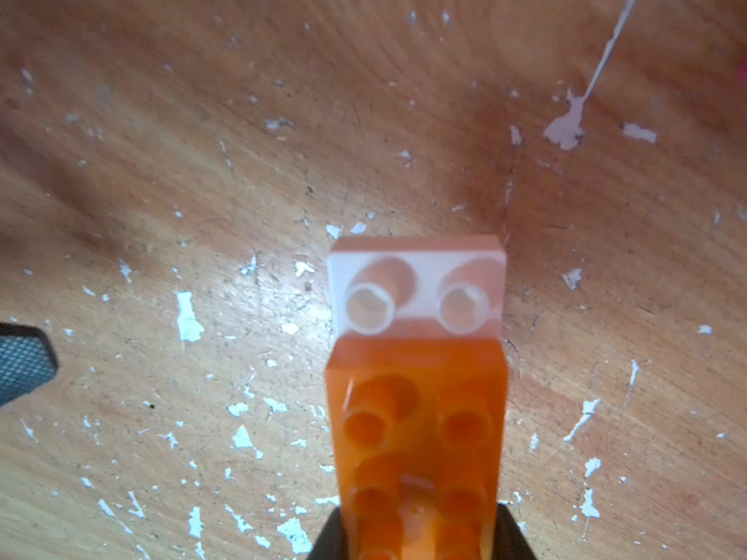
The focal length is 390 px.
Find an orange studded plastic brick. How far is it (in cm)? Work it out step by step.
Location: (410, 485)
Endpoints: (339, 480), (497, 483)
Size in the image = √((497 - 339)² + (483 - 480)²) = 158 px
Real size ≈ 3.1 cm
Distance from the camera = focal length · real size / size in the image = 390 · 3.1 / 158 = 7.7 cm
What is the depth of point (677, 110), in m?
0.110
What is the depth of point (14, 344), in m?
0.107
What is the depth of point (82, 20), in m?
0.108
